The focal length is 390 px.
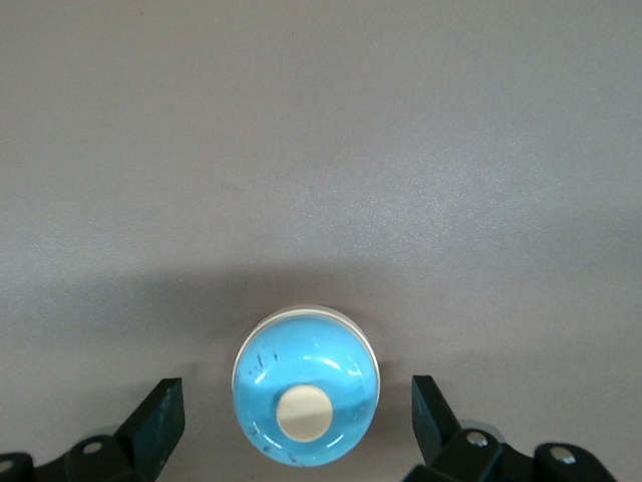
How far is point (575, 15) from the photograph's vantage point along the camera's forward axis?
0.180 m

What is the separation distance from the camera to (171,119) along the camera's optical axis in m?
0.182

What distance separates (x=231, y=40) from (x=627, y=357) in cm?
23.5

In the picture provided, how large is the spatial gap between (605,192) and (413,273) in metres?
0.096

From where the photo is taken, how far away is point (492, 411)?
0.175 m

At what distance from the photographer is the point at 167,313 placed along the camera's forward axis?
0.179 meters

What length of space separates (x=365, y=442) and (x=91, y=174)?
17.8 cm

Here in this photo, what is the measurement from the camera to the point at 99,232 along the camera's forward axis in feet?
0.593

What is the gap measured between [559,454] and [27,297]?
0.710 ft

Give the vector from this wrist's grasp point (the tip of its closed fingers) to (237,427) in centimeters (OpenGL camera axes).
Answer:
(-2.9, -2.5, -1.4)

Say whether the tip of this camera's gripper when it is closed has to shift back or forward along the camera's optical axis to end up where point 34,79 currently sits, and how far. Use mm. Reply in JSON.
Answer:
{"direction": "forward", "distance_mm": 20}

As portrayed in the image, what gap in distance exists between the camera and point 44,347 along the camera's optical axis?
0.179 metres

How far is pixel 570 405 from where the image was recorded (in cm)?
17.5

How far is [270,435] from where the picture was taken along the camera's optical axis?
14.1 centimetres

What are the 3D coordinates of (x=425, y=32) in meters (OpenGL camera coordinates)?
(0.048, 0.099, -0.181)

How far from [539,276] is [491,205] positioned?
0.129 feet

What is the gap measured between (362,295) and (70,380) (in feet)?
0.463

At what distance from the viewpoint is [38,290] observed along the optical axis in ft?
0.591

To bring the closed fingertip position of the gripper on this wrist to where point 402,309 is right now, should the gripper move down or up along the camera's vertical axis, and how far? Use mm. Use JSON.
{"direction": "up", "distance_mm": 29}

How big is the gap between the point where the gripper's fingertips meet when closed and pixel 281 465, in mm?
45

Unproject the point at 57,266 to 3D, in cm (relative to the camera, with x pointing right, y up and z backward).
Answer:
(-12.5, -1.1, -18.0)

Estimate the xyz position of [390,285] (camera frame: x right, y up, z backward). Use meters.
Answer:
(0.031, -0.020, -0.178)
